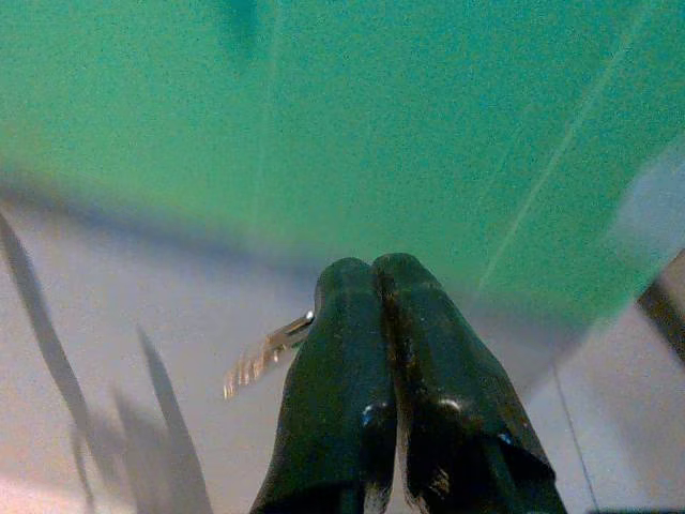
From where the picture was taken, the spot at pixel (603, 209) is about 17.9 cm away.
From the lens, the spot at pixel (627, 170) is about 16.8 cm away.
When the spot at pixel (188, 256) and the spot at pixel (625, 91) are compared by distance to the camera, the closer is the spot at pixel (625, 91).
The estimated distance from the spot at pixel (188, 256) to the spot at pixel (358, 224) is 10.4 cm.
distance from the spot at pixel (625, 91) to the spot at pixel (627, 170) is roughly 3.2 cm
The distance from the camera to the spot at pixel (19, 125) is 20.8 cm.
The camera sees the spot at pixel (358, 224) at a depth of 20.5 cm.
